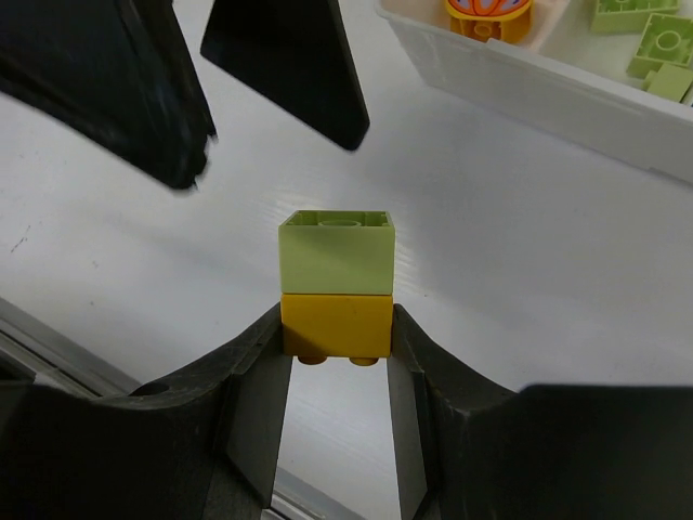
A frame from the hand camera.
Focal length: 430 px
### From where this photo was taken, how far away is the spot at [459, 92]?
Roughly 12.9 in from the viewpoint.

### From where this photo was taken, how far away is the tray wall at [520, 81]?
Roughly 10.1 in from the viewpoint.

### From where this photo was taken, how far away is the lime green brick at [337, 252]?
Roughly 4.5 in from the viewpoint.

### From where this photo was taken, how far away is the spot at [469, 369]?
Roughly 3.5 in from the viewpoint.

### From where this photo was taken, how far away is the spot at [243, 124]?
Roughly 15.8 in from the viewpoint.

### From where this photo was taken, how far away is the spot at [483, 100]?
Roughly 12.5 in from the viewpoint.

